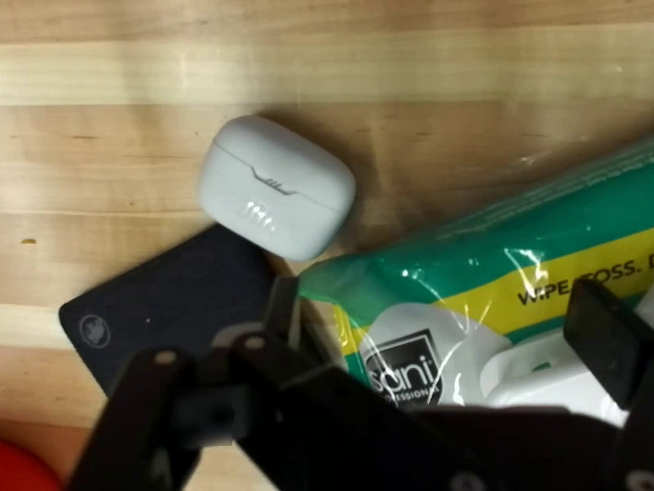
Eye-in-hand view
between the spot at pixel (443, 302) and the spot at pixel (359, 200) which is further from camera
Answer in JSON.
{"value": "spot at pixel (359, 200)"}
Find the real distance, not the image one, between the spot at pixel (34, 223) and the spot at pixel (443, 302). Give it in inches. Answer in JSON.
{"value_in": 8.4}
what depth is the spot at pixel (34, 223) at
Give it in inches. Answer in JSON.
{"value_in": 10.3}
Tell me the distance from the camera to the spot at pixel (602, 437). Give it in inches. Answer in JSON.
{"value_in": 3.5}
